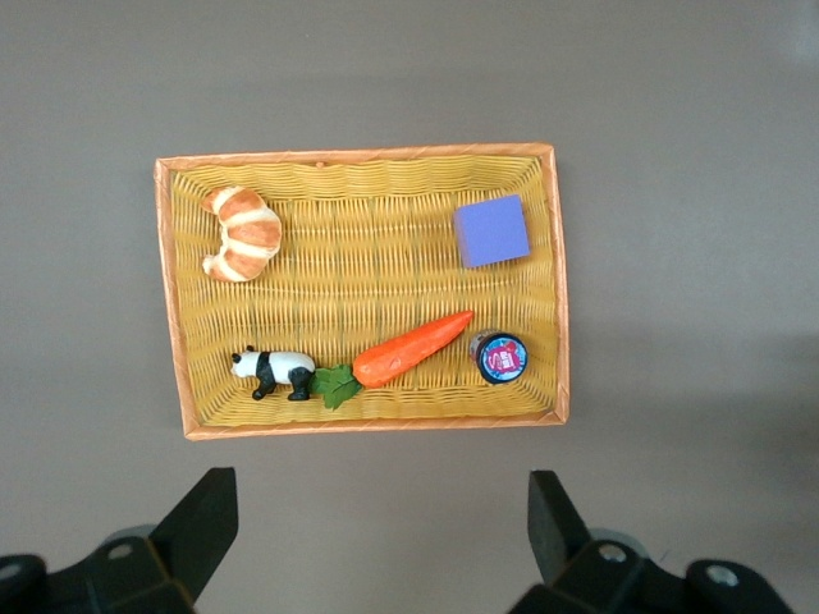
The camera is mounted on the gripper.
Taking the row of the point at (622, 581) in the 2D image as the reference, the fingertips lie above it.
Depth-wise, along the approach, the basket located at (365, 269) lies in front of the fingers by 0.395 meters.
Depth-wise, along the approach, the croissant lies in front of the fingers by 0.346 meters.
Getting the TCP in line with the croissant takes 0.154 meters to the left and 0.118 meters up.
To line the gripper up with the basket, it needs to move 0.044 meters to the left.
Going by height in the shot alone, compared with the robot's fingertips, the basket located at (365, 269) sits higher.
